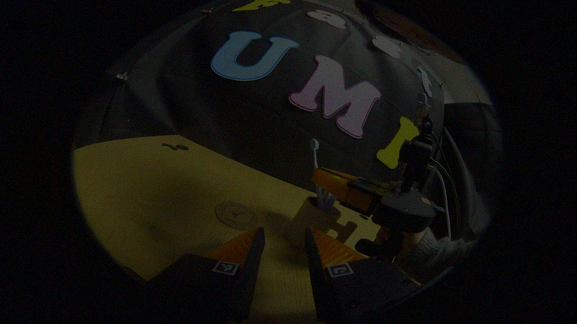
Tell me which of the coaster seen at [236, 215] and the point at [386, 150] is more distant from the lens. point at [386, 150]
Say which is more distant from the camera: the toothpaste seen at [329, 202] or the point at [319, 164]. point at [319, 164]
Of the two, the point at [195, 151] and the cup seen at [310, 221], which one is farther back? point at [195, 151]
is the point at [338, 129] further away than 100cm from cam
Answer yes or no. no
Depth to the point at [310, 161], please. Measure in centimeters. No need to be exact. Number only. 60
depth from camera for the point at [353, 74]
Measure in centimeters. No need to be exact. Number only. 45
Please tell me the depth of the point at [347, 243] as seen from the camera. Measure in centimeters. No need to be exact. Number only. 32
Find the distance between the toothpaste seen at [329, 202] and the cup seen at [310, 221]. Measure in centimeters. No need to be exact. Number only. 5
